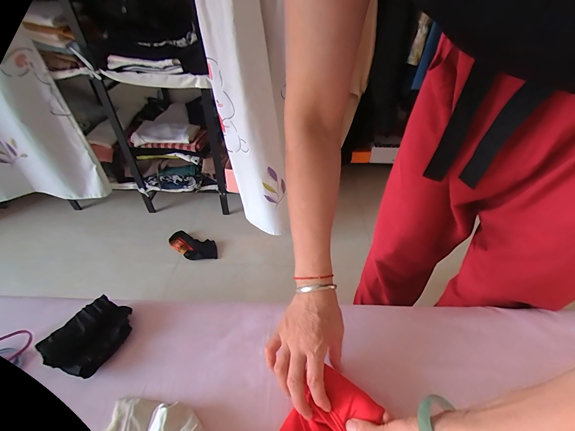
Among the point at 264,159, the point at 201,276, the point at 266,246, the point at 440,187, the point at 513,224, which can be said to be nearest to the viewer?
the point at 513,224

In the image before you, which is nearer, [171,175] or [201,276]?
[201,276]

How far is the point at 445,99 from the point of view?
0.435 meters

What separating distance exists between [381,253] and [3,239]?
1.415 meters

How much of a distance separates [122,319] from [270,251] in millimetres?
759

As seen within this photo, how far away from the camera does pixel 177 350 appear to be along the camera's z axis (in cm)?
40.9

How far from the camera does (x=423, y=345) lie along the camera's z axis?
430 millimetres

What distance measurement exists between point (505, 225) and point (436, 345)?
0.737ft

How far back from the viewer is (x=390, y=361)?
41.0cm

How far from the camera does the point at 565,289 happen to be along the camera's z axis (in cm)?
43.2

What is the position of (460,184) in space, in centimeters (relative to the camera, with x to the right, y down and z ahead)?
(28.4, -5.0, 45.5)

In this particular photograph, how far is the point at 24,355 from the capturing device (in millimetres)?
397

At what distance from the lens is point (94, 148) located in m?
1.162

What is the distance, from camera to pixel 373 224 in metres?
1.322

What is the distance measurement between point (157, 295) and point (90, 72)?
0.761 metres

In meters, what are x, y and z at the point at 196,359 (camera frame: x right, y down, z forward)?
(-0.132, 0.209, 0.400)

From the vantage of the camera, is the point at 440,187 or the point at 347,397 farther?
the point at 440,187

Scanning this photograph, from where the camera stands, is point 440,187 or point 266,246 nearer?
point 440,187

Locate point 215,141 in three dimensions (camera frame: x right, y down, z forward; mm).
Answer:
(-295, -303, 1136)

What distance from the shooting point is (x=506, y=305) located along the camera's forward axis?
0.507m

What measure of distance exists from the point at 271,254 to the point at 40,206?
1.005 meters

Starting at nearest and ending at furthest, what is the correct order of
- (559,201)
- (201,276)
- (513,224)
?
(559,201), (513,224), (201,276)

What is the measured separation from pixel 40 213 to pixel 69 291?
13.84 inches
